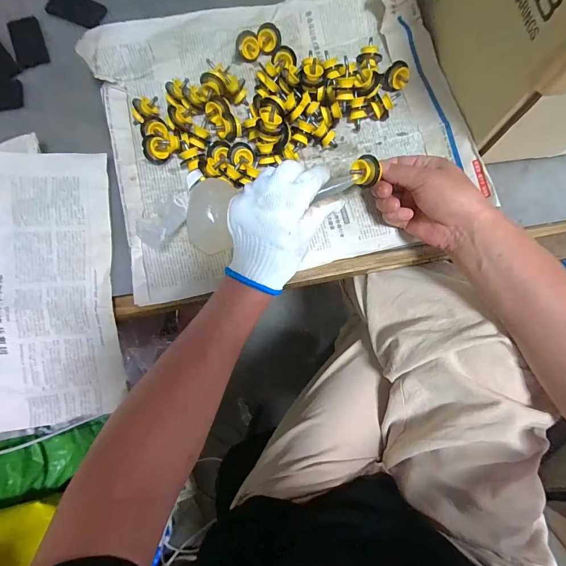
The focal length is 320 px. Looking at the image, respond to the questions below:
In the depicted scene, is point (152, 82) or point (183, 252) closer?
point (183, 252)

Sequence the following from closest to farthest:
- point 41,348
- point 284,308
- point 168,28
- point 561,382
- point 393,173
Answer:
point 561,382 → point 393,173 → point 41,348 → point 168,28 → point 284,308

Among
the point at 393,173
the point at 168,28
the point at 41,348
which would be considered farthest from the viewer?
the point at 168,28

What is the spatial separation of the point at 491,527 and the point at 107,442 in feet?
1.27

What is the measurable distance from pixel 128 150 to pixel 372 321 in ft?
1.28

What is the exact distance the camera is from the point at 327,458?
395 mm

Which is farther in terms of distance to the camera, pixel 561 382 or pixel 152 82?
pixel 152 82

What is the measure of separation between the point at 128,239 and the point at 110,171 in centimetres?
9.0

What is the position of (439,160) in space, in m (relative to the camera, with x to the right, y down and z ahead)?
(0.168, -0.132, 0.339)

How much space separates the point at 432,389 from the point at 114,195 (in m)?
0.44

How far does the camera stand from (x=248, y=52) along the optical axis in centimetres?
43.7

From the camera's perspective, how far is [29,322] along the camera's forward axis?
0.38 metres

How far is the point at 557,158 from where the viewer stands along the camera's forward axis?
0.41 meters

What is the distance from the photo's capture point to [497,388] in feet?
1.06

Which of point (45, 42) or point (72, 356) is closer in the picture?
point (72, 356)

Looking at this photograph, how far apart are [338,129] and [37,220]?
39.3 cm

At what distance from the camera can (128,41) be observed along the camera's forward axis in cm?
42.1

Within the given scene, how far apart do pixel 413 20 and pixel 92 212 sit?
49.3 cm

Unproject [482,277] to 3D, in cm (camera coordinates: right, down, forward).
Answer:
(19.9, -0.5, 31.3)

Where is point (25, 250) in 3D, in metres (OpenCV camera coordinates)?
(-0.304, -0.039, 0.388)

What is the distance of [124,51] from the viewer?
423 mm

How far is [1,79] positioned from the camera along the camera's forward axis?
457 millimetres

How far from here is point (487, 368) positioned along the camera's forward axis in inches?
12.89
